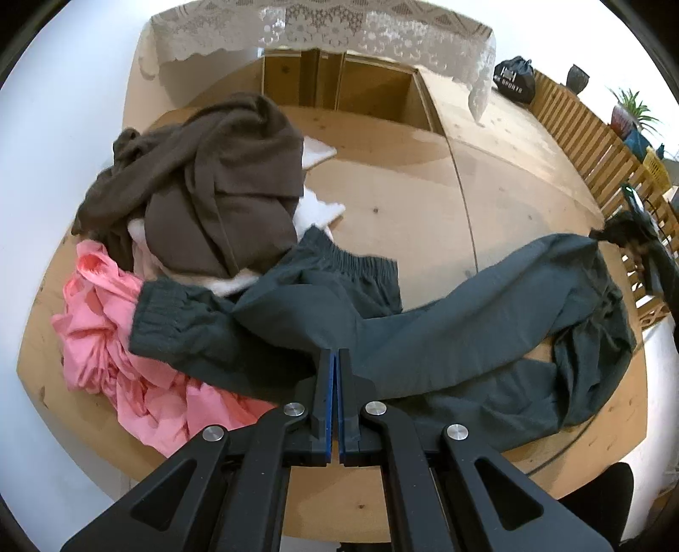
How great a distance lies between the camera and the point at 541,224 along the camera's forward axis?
0.380m

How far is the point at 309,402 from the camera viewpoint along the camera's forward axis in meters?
0.083

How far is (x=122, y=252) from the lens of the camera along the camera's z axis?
0.720 ft

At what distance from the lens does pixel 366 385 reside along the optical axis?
9.3 centimetres

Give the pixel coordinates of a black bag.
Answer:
(514,80)

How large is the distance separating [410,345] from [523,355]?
166 mm

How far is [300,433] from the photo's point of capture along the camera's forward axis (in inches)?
2.76

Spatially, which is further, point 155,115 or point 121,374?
point 155,115

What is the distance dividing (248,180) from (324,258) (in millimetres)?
108

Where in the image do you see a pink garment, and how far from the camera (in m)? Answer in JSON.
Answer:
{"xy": [127, 364], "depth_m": 0.163}

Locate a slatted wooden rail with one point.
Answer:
[585,144]

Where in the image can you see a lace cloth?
(322,25)

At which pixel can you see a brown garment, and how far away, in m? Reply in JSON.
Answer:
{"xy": [221, 182], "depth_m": 0.215}

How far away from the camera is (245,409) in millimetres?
181

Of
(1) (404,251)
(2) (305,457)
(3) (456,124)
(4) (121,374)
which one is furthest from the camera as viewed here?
(3) (456,124)

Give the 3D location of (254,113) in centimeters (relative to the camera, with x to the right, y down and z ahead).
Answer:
(-8.3, -18.0, 21.5)

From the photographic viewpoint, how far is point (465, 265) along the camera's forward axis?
31.3 centimetres

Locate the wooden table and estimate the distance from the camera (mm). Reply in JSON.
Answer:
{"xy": [403, 191], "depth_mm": 357}

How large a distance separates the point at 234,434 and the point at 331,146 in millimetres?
424

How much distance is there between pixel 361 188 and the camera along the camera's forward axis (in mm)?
348

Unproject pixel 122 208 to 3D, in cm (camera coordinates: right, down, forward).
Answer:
(-21.7, -8.2, 19.1)

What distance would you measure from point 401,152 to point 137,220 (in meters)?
0.412

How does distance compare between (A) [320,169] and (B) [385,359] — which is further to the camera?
(A) [320,169]
